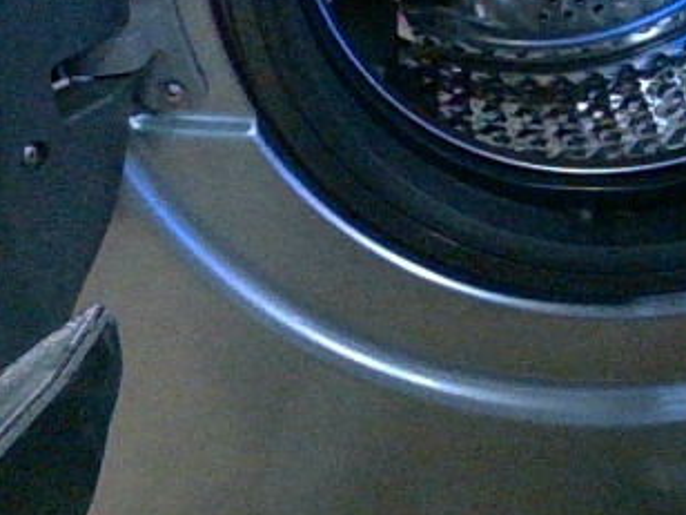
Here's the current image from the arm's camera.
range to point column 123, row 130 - 39 centimeters.
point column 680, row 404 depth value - 50 centimeters.
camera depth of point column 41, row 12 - 32 centimeters.
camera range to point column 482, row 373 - 51 centimeters.
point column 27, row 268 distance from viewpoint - 36 centimeters.
